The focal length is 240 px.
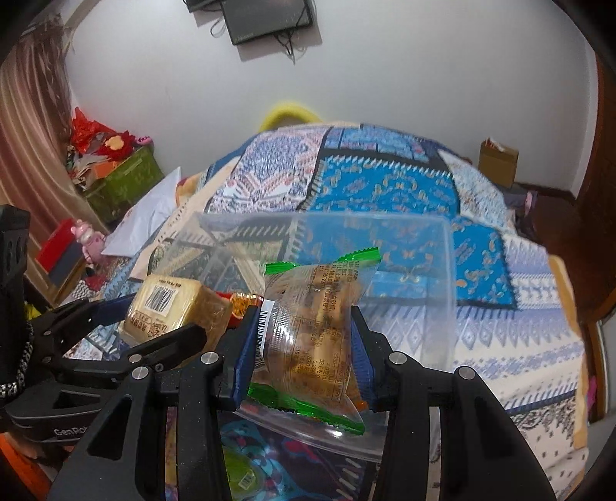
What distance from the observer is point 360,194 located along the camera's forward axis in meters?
0.329

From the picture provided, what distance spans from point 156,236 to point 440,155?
592 mm

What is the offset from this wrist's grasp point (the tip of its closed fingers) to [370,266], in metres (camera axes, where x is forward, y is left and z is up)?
(0.006, -0.040, 0.030)

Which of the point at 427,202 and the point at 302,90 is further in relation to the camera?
the point at 302,90

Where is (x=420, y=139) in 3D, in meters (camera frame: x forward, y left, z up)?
(0.447, -0.273, 0.264)

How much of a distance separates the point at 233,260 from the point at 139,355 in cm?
21.2

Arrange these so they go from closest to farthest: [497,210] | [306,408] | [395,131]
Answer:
[306,408] < [497,210] < [395,131]

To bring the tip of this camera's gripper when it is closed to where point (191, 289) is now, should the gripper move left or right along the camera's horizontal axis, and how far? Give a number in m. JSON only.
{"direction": "left", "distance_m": 0.072}

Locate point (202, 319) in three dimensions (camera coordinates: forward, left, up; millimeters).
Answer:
(139, 63, -40)

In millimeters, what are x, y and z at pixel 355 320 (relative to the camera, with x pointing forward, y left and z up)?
(101, -24, -29)

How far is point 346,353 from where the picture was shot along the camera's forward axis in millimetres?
102

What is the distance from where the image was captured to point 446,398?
58mm

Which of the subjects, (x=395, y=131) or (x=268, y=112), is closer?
(x=395, y=131)

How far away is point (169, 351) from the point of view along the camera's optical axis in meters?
0.102

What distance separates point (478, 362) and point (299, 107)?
4.080 feet

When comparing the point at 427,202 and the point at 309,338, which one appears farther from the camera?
the point at 427,202

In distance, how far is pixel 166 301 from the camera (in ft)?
0.457

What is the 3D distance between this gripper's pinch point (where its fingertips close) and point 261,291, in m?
0.126

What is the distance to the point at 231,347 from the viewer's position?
0.082 m

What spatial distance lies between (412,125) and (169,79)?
1394 millimetres

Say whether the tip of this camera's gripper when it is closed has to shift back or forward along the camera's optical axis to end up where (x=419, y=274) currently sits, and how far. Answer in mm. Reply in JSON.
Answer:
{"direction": "forward", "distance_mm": 79}

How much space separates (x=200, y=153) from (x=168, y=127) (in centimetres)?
29.7

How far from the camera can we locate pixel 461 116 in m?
0.869

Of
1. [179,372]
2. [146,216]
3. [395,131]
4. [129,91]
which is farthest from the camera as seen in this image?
[129,91]

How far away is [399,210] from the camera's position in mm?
300

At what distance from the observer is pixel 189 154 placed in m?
1.346

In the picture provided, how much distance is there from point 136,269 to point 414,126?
129.6 centimetres
